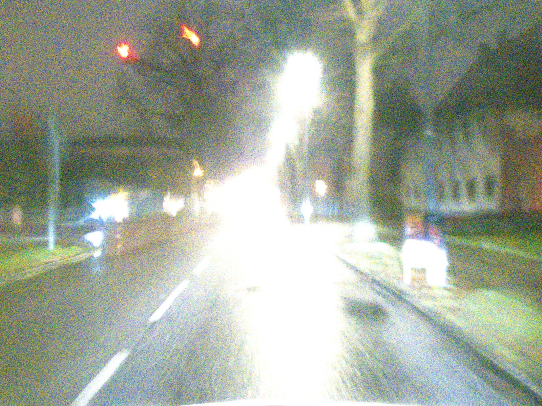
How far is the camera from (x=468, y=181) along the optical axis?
1586 inches

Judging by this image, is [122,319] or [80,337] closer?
[80,337]

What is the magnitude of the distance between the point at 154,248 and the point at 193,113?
21.6 meters

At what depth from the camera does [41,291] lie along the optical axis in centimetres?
923

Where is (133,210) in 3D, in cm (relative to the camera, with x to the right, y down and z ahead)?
(-887, 44, 3532)

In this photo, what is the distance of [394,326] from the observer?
659 centimetres

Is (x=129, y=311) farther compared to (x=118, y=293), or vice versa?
(x=118, y=293)

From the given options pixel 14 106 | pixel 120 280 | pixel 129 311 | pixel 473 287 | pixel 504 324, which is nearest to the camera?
pixel 504 324

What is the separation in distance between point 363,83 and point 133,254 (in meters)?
7.98

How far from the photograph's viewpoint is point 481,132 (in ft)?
124

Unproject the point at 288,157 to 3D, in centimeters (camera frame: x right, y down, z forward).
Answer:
(163, -394, 4964)

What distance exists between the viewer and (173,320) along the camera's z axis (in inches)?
275

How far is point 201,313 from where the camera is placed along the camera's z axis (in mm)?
7416

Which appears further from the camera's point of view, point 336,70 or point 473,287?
point 336,70

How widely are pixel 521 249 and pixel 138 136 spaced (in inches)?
1340

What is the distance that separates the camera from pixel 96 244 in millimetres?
18520

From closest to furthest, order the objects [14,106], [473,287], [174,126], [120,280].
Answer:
[473,287]
[120,280]
[14,106]
[174,126]

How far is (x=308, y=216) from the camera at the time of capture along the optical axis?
34.9 m

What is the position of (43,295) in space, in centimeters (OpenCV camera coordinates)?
(-366, 142, 883)

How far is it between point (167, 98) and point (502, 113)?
84.3 feet

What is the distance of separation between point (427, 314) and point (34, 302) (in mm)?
5662

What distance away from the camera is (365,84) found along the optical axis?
14.9 metres

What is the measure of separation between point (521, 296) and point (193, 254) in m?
9.42
